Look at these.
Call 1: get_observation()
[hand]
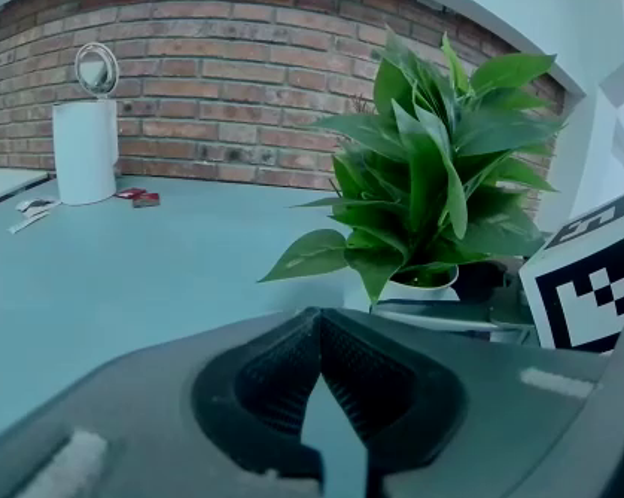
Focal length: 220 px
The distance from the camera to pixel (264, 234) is 15 in.
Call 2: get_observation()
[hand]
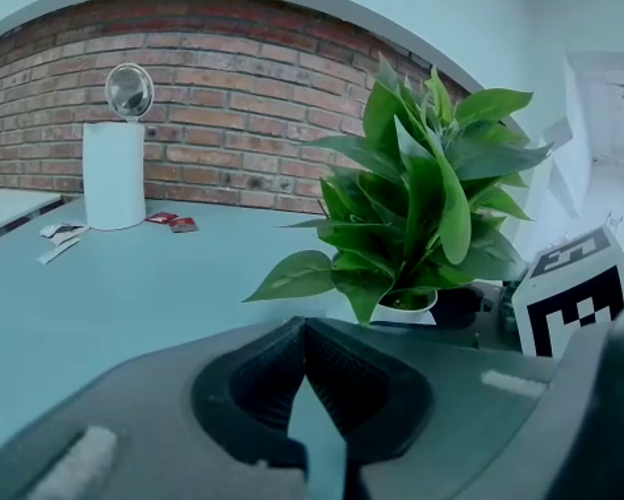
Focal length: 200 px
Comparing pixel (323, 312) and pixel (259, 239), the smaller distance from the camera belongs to pixel (323, 312).
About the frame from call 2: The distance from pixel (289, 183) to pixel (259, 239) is 11 in.
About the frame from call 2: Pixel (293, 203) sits 25 in from the camera.
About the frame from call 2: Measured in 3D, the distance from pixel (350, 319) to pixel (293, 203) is 18 in.
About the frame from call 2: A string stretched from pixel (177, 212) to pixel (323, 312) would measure 17 in.
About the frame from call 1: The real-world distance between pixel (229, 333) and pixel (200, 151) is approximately 24 in.
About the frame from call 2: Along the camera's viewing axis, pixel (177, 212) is 18 in out.
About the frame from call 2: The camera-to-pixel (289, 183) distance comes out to 24 in.
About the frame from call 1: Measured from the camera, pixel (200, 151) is 22 in away.
